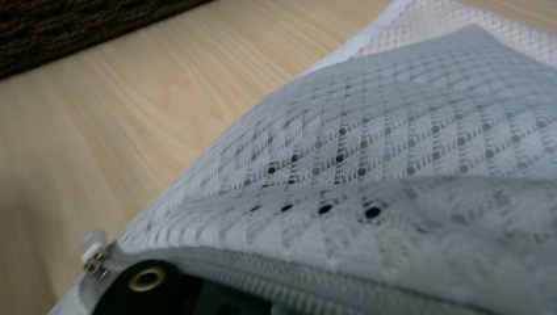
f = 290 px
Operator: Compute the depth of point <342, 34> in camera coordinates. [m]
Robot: 0.221 m
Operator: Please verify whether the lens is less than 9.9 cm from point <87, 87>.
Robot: no
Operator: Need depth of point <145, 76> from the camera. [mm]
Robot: 195 mm
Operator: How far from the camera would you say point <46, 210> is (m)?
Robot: 0.141 m
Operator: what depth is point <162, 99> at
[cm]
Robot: 18.3 cm
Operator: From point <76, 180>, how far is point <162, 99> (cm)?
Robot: 6.8 cm
